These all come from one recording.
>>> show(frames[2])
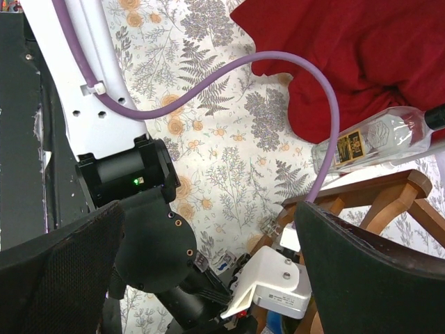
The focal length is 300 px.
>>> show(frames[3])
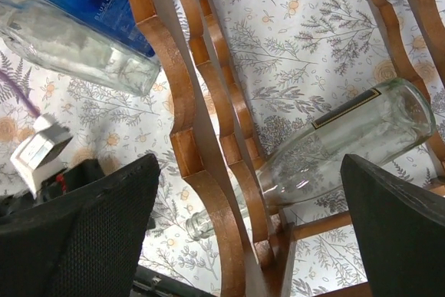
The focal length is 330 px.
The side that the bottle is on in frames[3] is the left.
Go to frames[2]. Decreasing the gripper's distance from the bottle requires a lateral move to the right.
